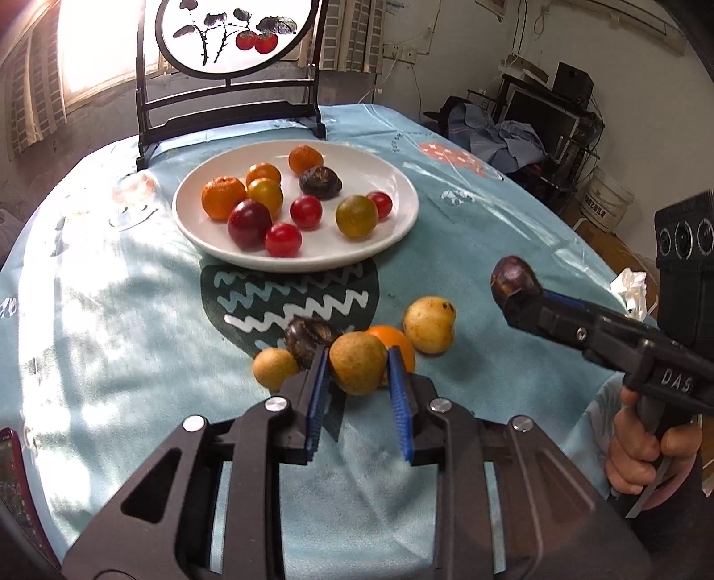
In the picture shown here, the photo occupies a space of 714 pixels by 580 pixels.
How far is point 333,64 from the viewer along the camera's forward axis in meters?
0.743

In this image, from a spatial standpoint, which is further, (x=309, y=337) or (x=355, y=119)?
(x=355, y=119)

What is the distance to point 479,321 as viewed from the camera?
21.1 cm

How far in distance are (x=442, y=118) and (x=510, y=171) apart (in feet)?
1.565

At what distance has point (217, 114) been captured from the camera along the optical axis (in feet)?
1.308

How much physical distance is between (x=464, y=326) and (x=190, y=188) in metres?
0.302

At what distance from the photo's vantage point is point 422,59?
101.1 centimetres

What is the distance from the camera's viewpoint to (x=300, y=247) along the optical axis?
0.234 metres

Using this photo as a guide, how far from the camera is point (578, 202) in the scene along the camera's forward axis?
3.334 feet

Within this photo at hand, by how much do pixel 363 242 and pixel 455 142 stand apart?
1.065 m

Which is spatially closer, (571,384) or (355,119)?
(571,384)

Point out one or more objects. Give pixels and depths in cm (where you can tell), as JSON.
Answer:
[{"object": "plate", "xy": [401, 178], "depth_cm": 30.4}, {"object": "bright orange citrus", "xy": [393, 341]}, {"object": "smaller tan longan", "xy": [275, 367], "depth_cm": 14.4}, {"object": "pale yellow round fruit", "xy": [429, 324], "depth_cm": 17.2}]

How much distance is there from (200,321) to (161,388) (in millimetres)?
61

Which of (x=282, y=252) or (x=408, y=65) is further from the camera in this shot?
(x=408, y=65)

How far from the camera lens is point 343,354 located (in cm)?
11.8

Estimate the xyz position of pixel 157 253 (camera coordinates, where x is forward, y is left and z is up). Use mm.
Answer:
(206, 187, 28)

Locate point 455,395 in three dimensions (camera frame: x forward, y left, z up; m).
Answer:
(0.166, -0.067, -0.076)

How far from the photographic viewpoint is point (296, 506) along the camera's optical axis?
107 mm
